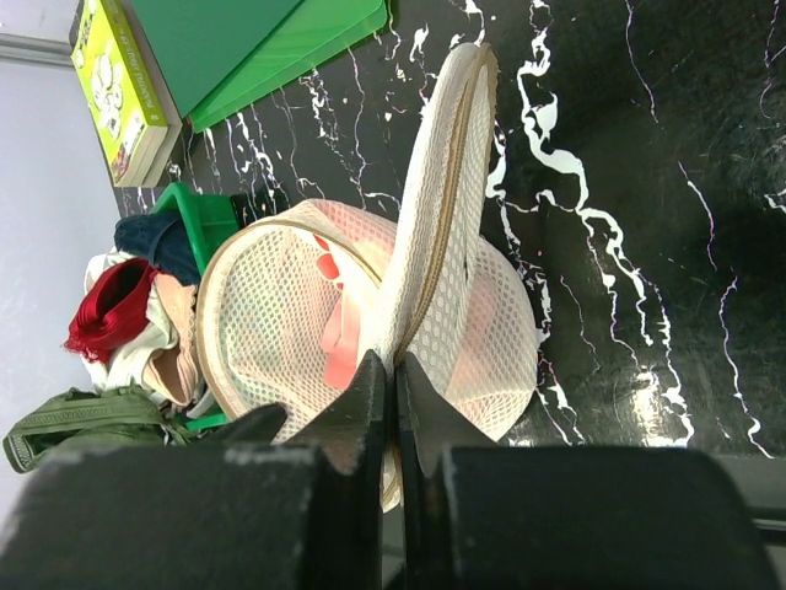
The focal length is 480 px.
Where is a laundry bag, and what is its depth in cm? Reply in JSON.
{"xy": [321, 283], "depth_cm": 30.4}
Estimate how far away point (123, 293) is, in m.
0.525
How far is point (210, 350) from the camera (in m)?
0.296
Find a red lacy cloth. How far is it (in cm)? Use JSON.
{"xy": [111, 318], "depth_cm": 50.7}
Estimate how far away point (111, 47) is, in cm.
54.6
